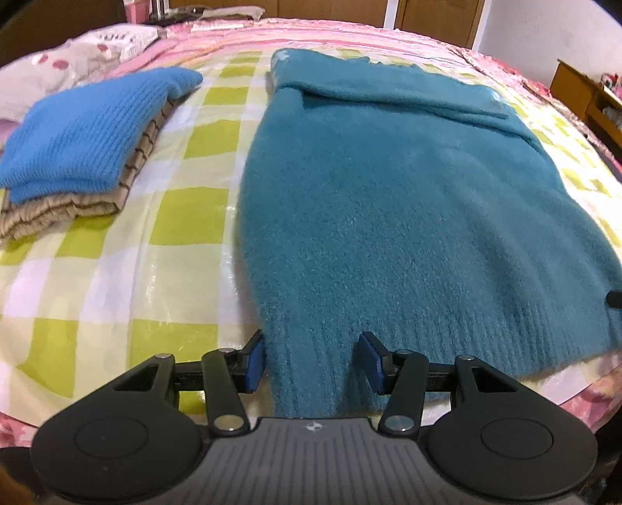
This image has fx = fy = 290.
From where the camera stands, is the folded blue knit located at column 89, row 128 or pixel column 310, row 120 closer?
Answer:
the folded blue knit located at column 89, row 128
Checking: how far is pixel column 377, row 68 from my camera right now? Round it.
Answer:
34 cm
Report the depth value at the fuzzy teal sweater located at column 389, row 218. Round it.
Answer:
20 cm
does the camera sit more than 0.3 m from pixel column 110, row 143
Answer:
nope
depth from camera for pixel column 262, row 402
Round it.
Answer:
14 cm
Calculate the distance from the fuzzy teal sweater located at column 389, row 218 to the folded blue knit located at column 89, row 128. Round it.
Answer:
26 cm
